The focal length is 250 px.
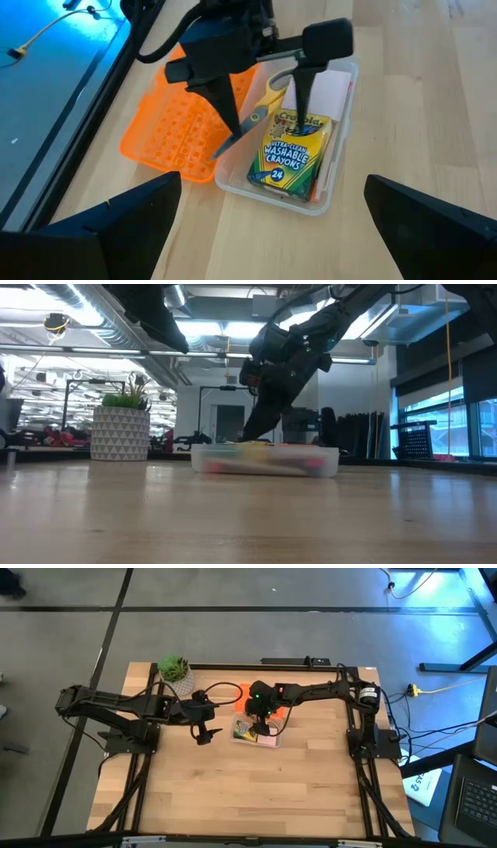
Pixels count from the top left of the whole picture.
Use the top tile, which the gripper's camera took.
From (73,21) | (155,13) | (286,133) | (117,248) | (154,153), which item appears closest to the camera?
(117,248)

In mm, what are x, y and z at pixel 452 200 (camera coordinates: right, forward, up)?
(218, 269, -62)

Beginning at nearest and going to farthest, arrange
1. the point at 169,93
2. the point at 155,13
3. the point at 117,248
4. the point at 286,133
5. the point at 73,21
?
the point at 117,248, the point at 286,133, the point at 169,93, the point at 155,13, the point at 73,21

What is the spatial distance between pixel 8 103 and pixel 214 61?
2.54 m

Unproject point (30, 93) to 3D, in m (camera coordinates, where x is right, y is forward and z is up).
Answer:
(-1.700, 1.922, 0.378)

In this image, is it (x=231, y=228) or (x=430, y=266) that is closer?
(x=430, y=266)

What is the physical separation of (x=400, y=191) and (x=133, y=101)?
0.43m

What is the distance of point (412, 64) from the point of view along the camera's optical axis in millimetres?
356

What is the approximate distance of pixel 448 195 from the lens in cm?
27.1

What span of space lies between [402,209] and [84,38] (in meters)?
2.68

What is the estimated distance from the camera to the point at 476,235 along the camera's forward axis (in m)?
0.06

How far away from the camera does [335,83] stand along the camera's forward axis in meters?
0.32

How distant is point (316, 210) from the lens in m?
0.28

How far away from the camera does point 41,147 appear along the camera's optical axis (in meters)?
1.65

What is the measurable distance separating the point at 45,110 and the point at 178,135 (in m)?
2.02

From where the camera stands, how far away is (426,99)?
0.33 m

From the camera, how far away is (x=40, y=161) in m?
1.60

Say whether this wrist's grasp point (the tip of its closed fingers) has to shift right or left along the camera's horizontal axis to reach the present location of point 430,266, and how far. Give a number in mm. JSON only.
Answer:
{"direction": "right", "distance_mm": 43}

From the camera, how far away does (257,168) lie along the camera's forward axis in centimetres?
29.4

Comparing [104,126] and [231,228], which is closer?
[231,228]

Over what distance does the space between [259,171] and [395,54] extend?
0.896ft

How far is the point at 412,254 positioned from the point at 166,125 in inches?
13.63

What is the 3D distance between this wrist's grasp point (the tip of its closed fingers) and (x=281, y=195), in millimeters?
202

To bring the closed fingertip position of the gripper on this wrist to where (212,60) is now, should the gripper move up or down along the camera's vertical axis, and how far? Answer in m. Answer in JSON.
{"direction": "up", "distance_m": 0.081}

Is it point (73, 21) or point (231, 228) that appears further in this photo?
point (73, 21)

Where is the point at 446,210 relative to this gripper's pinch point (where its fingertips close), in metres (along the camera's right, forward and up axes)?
(0.047, -0.037, -0.001)

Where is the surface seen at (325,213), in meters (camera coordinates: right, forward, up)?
(0.086, 0.288, -0.081)
